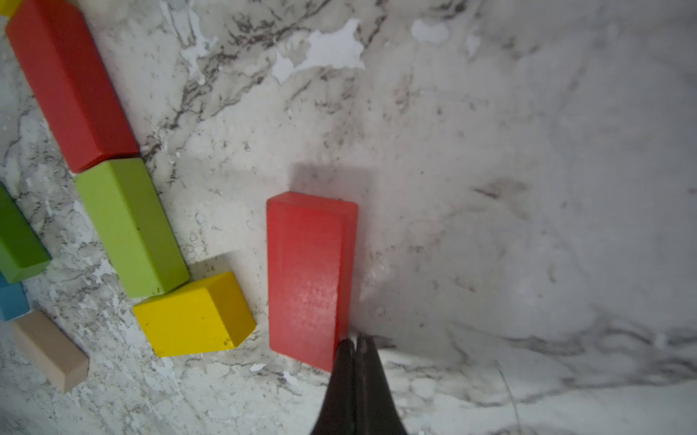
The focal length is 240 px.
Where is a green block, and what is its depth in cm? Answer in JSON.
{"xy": [114, 186], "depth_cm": 10.5}
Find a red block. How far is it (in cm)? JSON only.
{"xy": [310, 224], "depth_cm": 7.7}
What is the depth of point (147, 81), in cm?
10.3
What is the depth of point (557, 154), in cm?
6.7
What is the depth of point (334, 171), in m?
0.088
